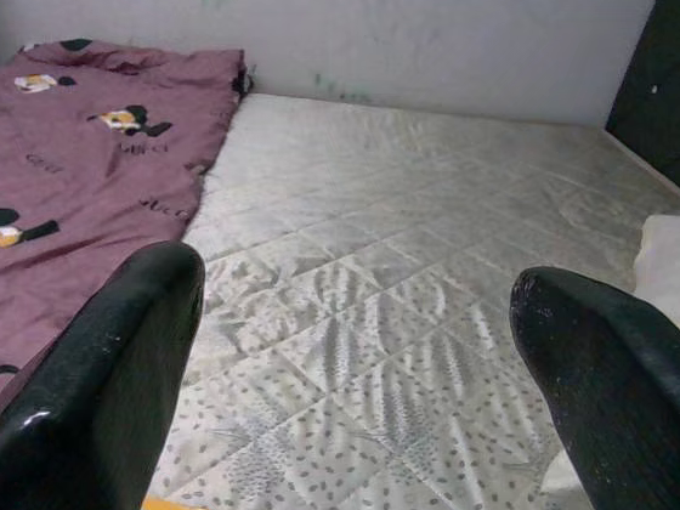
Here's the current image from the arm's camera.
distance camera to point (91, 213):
0.754 metres
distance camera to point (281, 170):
1.001 metres
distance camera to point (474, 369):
0.601 metres
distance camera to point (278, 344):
0.600 metres
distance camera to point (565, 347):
0.083 metres
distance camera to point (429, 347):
0.623 metres
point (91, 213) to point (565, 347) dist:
0.799 metres
